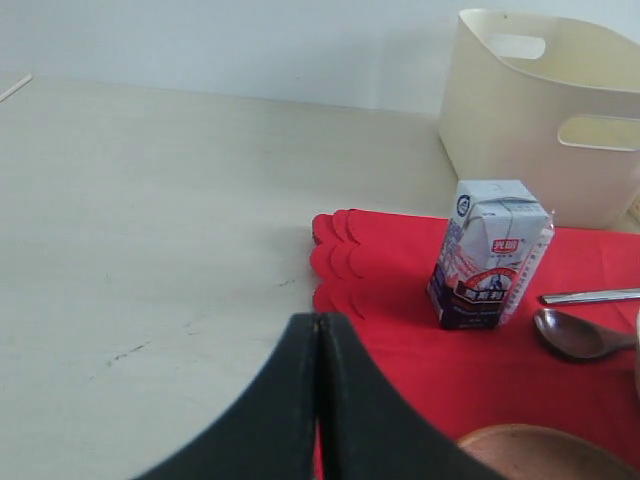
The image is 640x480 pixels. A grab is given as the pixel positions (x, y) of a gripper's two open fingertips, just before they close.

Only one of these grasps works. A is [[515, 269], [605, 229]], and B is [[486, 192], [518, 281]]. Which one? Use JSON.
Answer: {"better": "B", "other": "slips"}

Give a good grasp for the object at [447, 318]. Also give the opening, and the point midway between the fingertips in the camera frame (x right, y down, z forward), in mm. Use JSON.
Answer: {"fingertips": [[432, 203], [562, 259]], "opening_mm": 87, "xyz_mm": [115, 8, 322]}

